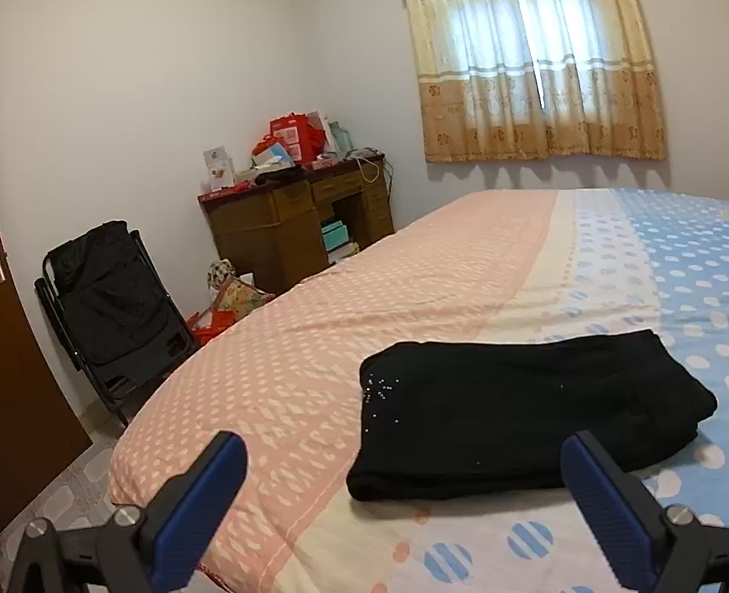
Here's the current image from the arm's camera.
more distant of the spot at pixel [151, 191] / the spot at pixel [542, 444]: The spot at pixel [151, 191]
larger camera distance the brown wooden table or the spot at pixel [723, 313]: The brown wooden table
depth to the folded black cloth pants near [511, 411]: 257 mm
